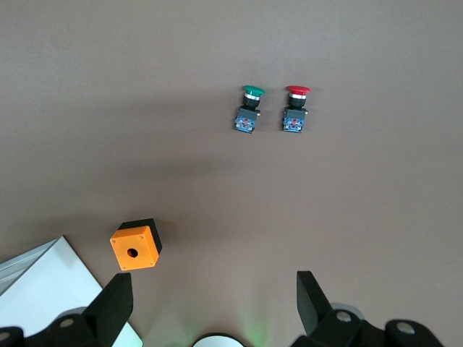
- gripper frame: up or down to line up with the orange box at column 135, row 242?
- Down
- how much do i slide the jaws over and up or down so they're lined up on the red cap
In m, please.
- Right: 0.123 metres / up: 0.167 metres
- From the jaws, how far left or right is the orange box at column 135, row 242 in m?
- Left: 0.177 metres
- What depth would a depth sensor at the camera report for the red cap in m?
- 0.475 metres
